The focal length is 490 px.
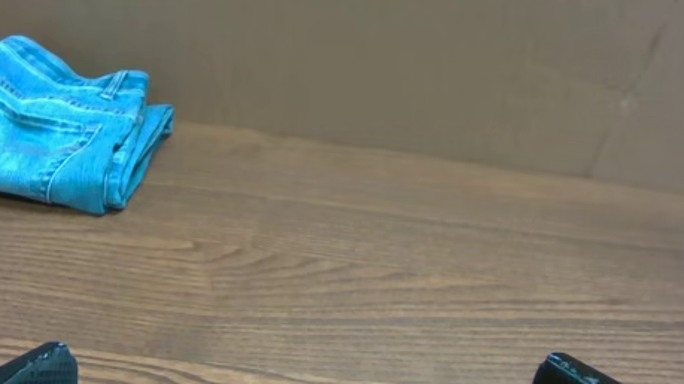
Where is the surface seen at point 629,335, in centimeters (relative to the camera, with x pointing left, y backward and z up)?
(-22.5, -39.1, -11.3)

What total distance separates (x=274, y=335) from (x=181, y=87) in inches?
14.84

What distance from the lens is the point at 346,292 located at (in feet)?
1.23

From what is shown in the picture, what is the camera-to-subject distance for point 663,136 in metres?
0.64

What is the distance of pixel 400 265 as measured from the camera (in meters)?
0.42

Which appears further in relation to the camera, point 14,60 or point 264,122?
point 264,122

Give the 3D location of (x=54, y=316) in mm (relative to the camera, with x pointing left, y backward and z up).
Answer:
(187, -299, -81)

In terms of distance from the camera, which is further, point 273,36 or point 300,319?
point 273,36

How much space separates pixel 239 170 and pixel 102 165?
0.504 ft

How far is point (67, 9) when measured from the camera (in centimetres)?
53.2

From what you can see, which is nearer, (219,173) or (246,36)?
(219,173)

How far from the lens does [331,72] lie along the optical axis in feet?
1.89

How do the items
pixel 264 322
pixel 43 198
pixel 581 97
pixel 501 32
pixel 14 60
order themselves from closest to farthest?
1. pixel 264 322
2. pixel 43 198
3. pixel 14 60
4. pixel 501 32
5. pixel 581 97

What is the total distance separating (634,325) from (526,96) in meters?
0.30

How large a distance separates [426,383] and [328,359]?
64 millimetres

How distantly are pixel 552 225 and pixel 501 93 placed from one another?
172mm

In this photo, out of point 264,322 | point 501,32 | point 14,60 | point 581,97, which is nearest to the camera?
point 264,322

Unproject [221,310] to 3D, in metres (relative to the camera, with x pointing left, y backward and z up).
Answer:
(0.085, -0.333, -0.083)

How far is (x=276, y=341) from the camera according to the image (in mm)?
318

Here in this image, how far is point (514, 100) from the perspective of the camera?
1.978ft

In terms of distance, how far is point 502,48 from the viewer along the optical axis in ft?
1.87

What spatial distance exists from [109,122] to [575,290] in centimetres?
44.6

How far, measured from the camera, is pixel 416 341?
0.34 m
